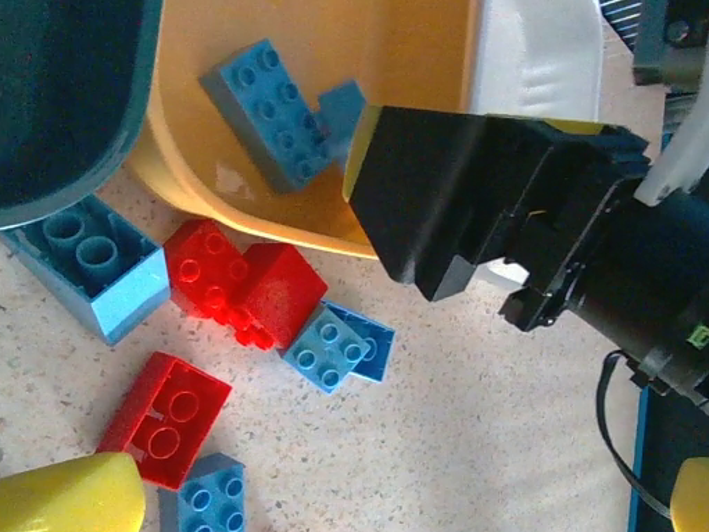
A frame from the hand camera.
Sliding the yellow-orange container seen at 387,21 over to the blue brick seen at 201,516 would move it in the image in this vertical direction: down.
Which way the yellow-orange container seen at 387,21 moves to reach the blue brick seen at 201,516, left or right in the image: left.
